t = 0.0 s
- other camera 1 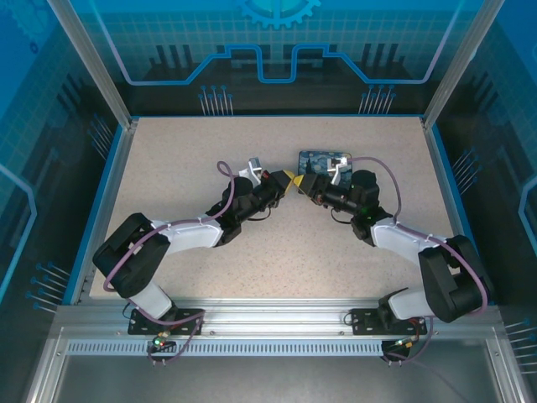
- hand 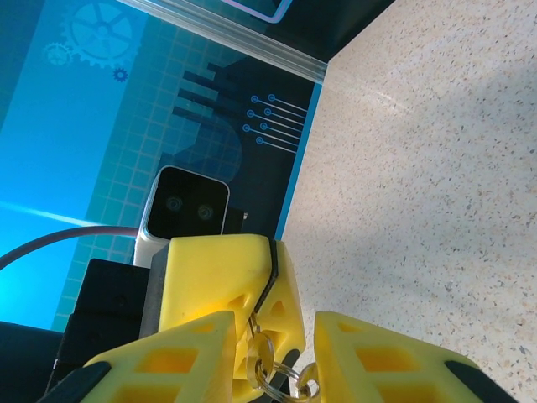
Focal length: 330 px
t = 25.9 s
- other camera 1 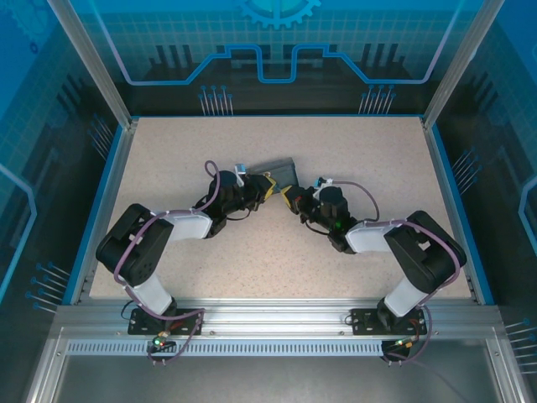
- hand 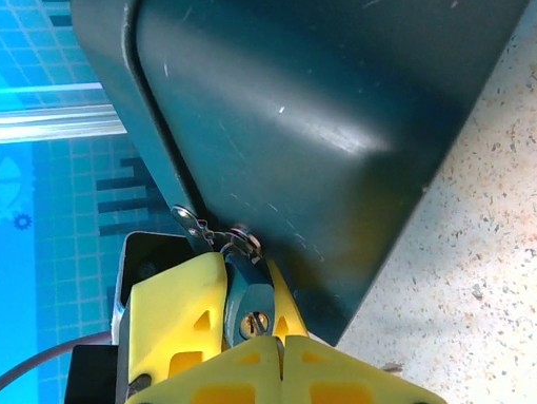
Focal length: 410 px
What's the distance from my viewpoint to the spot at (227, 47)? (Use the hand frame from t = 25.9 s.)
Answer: 0.071 meters
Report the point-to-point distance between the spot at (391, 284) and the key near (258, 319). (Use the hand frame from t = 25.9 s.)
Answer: 0.223 meters
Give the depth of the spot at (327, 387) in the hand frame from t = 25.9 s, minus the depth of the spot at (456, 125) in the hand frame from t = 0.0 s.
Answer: -0.255 meters
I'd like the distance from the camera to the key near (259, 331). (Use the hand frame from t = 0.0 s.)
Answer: 0.102 meters
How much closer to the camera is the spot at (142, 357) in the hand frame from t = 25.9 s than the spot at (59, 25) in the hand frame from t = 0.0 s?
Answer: 0.556 meters
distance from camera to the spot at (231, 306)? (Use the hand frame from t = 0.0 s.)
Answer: 0.095 meters
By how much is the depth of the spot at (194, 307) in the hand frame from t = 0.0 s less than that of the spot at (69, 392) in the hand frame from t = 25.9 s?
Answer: 0.064 meters
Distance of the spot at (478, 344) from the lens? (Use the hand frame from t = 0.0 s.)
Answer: 0.243 meters
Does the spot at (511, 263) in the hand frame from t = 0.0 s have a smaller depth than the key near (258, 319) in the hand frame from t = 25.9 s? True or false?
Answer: false
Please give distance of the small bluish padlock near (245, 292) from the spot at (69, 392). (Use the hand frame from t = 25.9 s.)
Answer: 0.097 meters
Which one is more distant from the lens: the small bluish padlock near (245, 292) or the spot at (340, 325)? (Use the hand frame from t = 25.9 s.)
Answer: the spot at (340, 325)
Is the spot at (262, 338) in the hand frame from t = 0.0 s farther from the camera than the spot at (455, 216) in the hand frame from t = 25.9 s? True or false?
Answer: false
